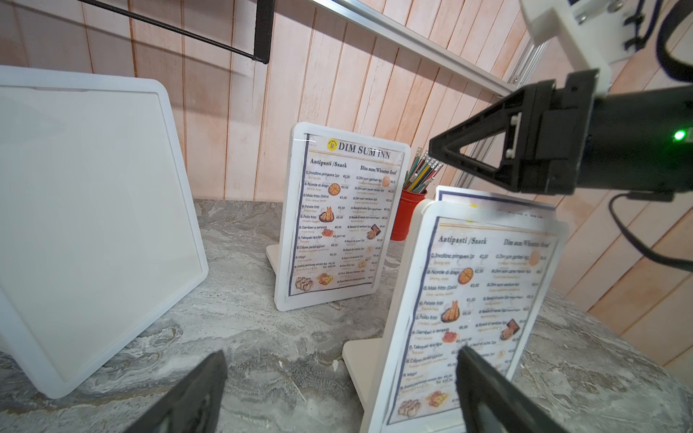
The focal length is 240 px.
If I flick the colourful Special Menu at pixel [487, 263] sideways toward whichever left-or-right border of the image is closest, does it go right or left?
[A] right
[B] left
A
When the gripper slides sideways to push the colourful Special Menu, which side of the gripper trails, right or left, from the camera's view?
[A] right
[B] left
B
